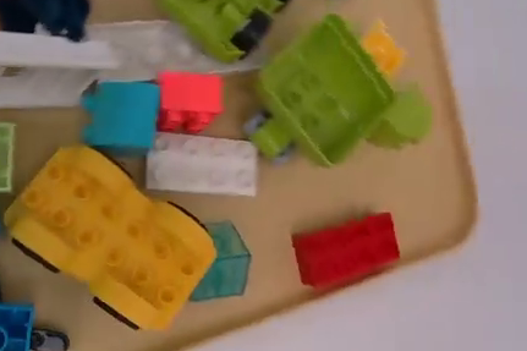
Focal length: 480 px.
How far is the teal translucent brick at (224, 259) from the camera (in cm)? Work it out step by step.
Actual span ≈ 4.1 cm
Endpoints: (217, 297), (232, 226)
Span in the image = √((232 - 217)² + (297 - 226)²) = 73 px
Distance from the camera = focal length × actual span / span in the image = 480 × 4.1 / 73 = 27.0 cm
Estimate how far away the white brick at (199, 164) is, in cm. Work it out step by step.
Actual span ≈ 6.3 cm
Endpoints: (147, 161), (257, 168)
Span in the image = √((257 - 147)² + (168 - 161)²) = 110 px
Distance from the camera = focal length × actual span / span in the image = 480 × 6.3 / 110 = 27.5 cm
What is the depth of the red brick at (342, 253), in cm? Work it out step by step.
Actual span ≈ 6.6 cm
Endpoints: (298, 266), (396, 238)
Span in the image = √((396 - 298)² + (266 - 238)²) = 102 px
Distance from the camera = focal length × actual span / span in the image = 480 × 6.6 / 102 = 31.1 cm
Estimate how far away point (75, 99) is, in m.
0.247
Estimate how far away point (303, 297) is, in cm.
30.1
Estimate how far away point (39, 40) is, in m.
0.202
